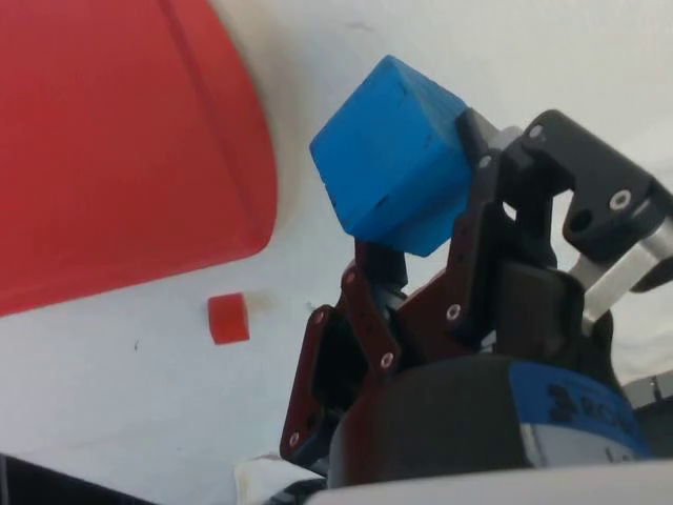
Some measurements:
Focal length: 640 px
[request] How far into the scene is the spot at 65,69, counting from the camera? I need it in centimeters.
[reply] 35.2 centimeters.
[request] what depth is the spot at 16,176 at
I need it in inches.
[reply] 15.7 inches.
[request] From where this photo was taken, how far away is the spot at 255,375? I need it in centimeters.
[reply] 63.5 centimeters.
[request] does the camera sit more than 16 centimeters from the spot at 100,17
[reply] Yes.
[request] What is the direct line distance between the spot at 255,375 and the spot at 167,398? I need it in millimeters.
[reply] 90 millimeters.
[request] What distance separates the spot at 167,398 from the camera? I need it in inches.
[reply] 25.1 inches.
